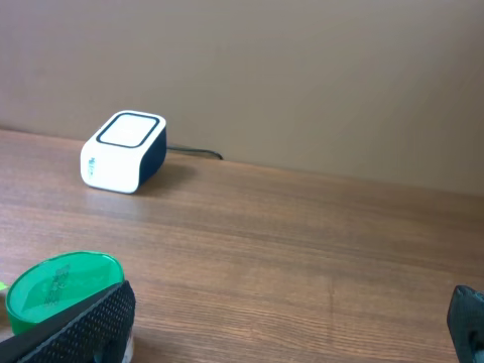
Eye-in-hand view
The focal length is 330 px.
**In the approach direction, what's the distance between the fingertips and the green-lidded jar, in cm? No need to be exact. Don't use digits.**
ten centimetres

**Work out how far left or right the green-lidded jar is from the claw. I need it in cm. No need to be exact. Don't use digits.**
left: fifteen centimetres

